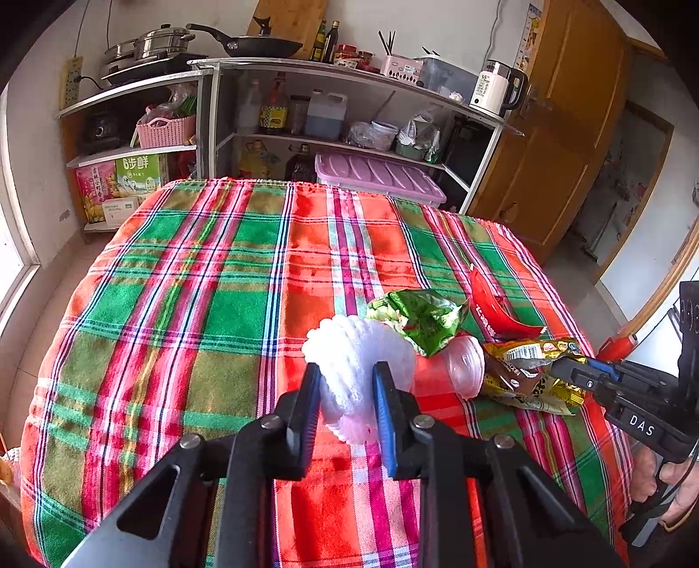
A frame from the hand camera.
1. how far is it pixel (526, 141) to pixel (526, 245)
(Unit: metres)
roughly 0.645 metres
2. how far is it pixel (351, 513) to pixel (412, 98)
(Unit: metres)
roughly 1.404 metres
3. how far is it pixel (486, 91) to pixel (339, 226)
(Unit: metres)
roughly 0.888 metres
